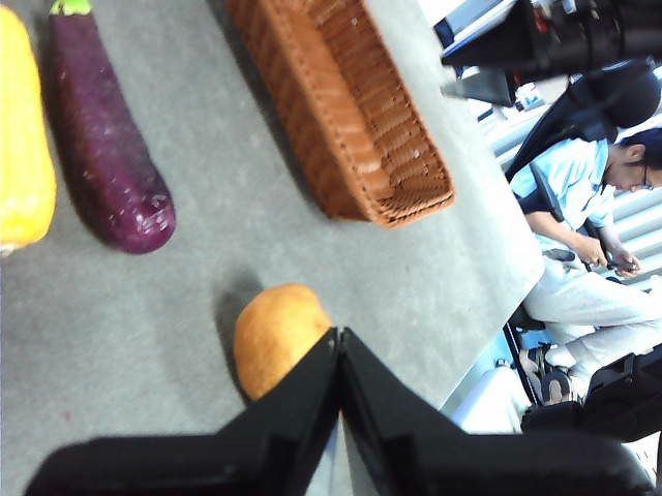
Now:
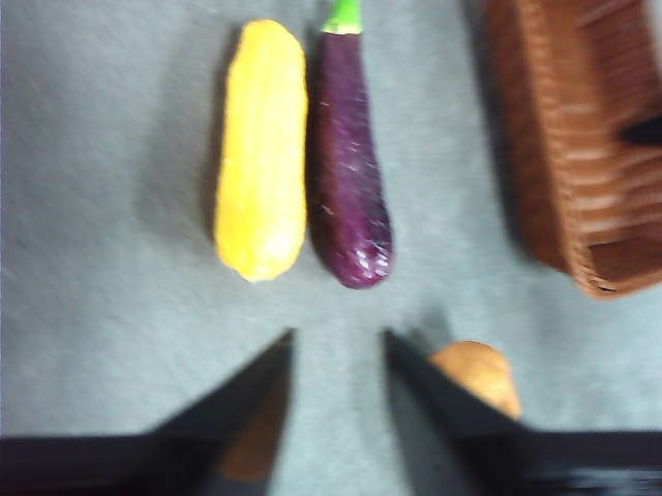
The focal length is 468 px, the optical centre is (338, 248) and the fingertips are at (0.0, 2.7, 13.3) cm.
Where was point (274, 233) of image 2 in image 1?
[15, 189]
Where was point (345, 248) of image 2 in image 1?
[115, 207]
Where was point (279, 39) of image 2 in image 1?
out of view
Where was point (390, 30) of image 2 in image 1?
[135, 24]
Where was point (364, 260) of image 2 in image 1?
[139, 216]
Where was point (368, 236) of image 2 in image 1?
[139, 192]
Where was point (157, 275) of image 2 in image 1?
out of view
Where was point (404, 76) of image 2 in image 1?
[160, 65]
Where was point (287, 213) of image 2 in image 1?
[28, 169]
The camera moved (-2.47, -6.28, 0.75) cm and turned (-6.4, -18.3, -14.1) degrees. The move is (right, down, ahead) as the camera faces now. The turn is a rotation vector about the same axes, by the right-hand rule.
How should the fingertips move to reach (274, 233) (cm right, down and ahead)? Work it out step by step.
Match in image 1: (15, 189)
Lens distortion: small
Without the rotation = (15, 189) rotated by (6.4, 18.3, 14.1) degrees = (221, 95)
Parallax in y = 95 - 233 = -138 px
Pixels from centre = 95 - 248 = -153 px
Depth = (focal length * move down - pixels from centre * move ahead) / parallax = (468 * (-6.28) - (-153) * 0.75) / (-138) = (-2939.04 - (-114.75)) / (-138) = -2824.29 / (-138) = 20.5 cm
Right of the camera = (x - centre x) * depth / focal length = (274 - 338) * 20.5 / 468 = -2.8 cm
Down from the camera = (y - centre y) * depth / focal length = (233 - 248) * 20.5 / 468 = -0.7 cm
From the fingertips = (right, down, depth) - fingertips = (-2.8, -0.7, 20.5) - (0.0, 2.7, 13.3) = (-2.8, -3.4, 7.2) cm
Would closing now pinch that exact spot? no
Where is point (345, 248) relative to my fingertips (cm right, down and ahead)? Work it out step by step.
Match in image 1: (115, 207)
Lens distortion: small
Without the rotation = (115, 207) rotated by (6.4, 18.3, 14.1) degrees = (296, 127)
Parallax in y = 127 - 248 = -121 px
Pixels from centre = 127 - 248 = -121 px
Depth = (focal length * move down - pixels from centre * move ahead) / parallax = (468 * (-6.28) - (-121) * 0.75) / (-121) = (-2939.04 - (-90.75)) / (-121) = -2848.29 / (-121) = 23.5 cm
Right of the camera = (x - centre x) * depth / focal length = (345 - 338) * 23.5 / 468 = 0.4 cm
Down from the camera = (y - centre y) * depth / focal length = (248 - 248) * 23.5 / 468 = 0.0 cm
From the fingertips = (right, down, depth) - fingertips = (0.4, 0.0, 23.5) - (0.0, 2.7, 13.3) = (0.4, -2.7, 10.2) cm
Would closing now pinch that exact spot? no
